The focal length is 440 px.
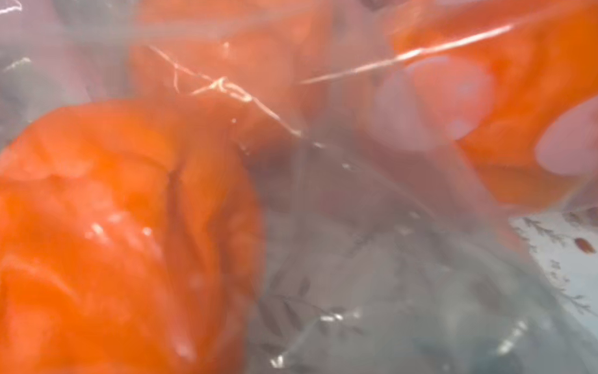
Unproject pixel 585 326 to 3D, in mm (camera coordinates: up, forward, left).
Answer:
(-44, 171, -91)

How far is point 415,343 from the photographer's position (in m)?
0.15

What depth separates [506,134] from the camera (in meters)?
0.13

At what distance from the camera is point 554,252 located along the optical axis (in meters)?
0.18

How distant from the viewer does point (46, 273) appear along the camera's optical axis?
7.4cm

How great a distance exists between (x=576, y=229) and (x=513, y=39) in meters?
0.10

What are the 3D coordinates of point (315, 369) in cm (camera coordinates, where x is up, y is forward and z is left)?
(-5.3, 13.7, -0.4)

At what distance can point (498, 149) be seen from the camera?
136 mm

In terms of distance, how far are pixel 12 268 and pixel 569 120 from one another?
128 mm

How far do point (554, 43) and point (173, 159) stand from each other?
0.09 metres

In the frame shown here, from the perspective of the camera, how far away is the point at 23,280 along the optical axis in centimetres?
7.3

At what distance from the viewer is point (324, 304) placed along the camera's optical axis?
14.7 centimetres

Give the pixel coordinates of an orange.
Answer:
(97,270)

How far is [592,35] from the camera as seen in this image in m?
0.12
